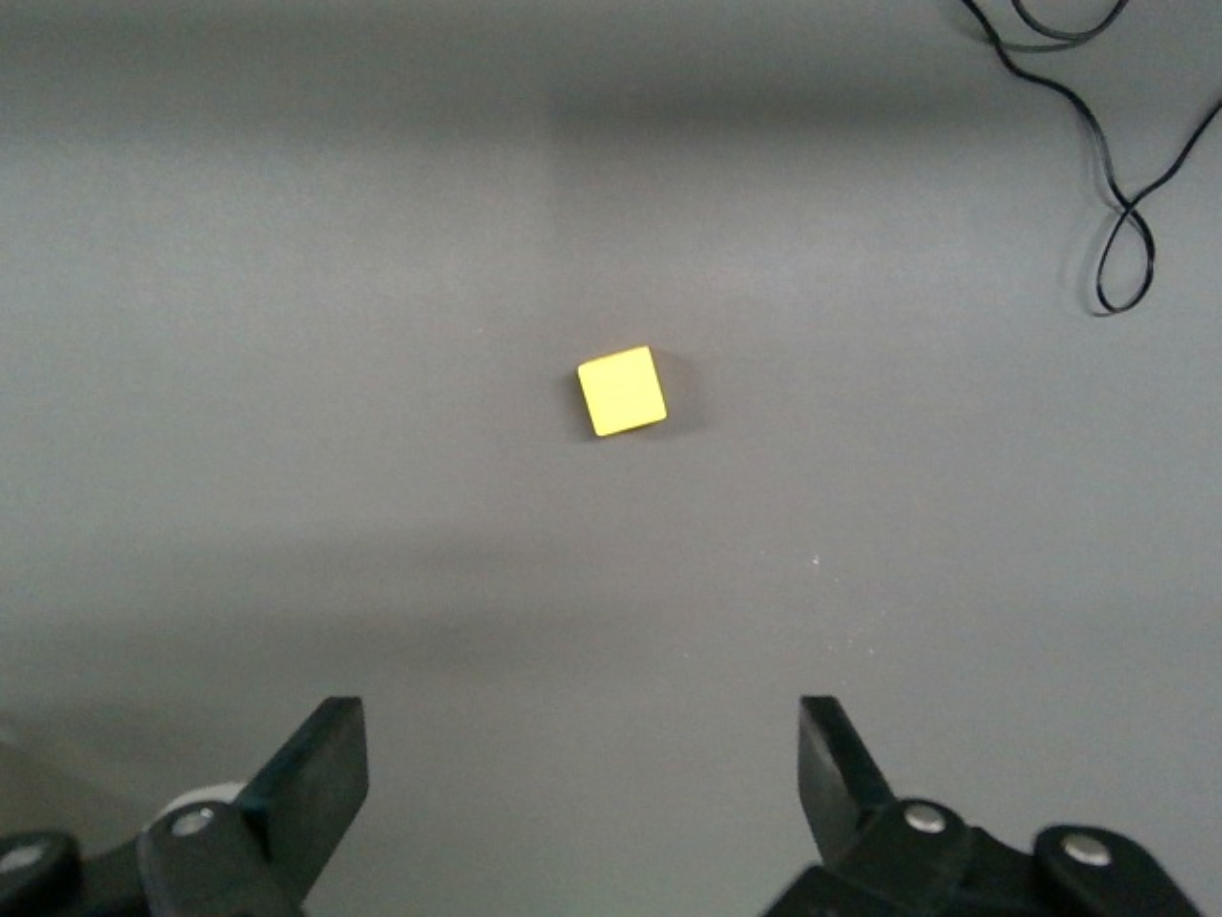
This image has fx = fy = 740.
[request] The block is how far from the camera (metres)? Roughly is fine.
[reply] 0.50 m
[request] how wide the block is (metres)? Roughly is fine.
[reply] 0.05 m
